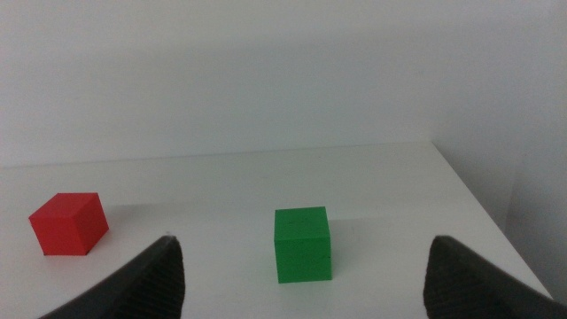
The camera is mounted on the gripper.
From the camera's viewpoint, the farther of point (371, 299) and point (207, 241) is point (207, 241).
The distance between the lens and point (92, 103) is 60.9 cm.
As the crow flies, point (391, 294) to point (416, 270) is 4.2 cm.
